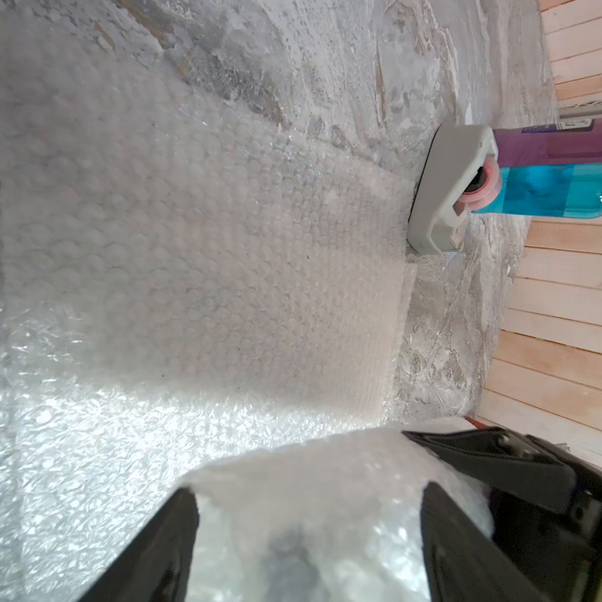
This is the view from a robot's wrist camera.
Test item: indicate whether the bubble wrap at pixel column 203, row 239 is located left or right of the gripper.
left
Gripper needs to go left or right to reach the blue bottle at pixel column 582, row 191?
right
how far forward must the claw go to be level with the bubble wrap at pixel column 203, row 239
11.9 centimetres
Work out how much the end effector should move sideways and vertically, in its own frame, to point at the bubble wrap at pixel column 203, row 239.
left: 5.7 centimetres / up: 3.6 centimetres
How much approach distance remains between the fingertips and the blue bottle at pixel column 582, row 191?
29.8 centimetres
